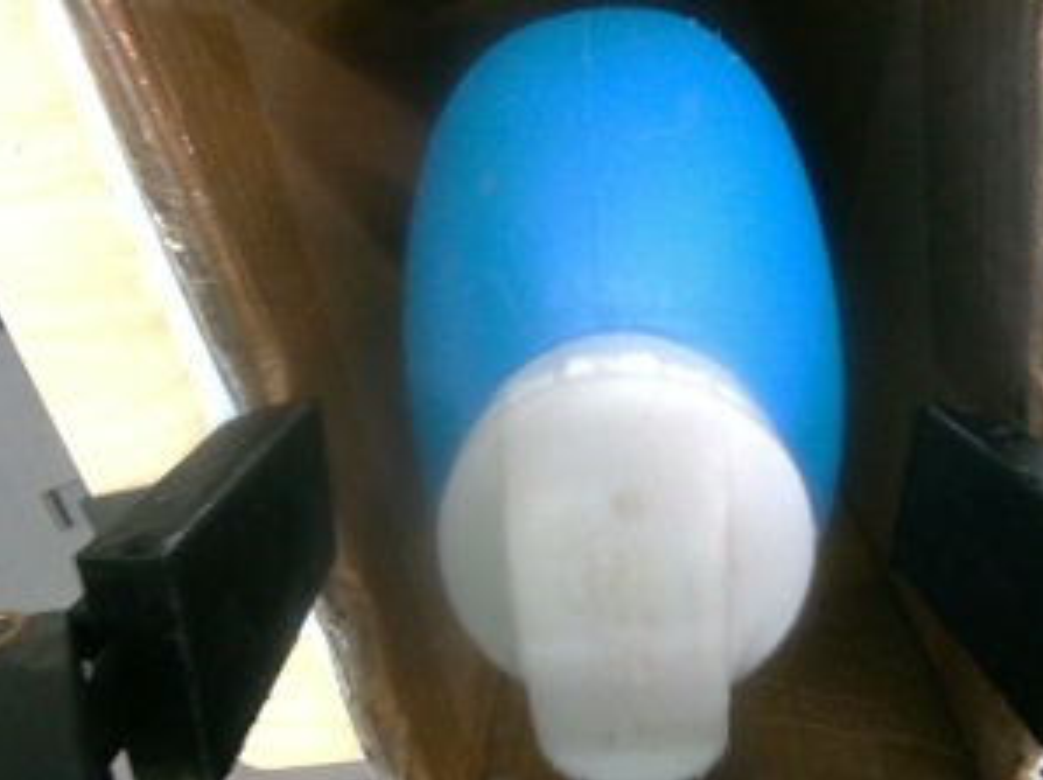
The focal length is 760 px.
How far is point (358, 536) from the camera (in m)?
0.118
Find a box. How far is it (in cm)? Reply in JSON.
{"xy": [274, 96], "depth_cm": 11.4}
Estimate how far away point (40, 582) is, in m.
1.184
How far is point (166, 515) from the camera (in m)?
0.068
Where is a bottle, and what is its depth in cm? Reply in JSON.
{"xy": [624, 362], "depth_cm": 6.3}
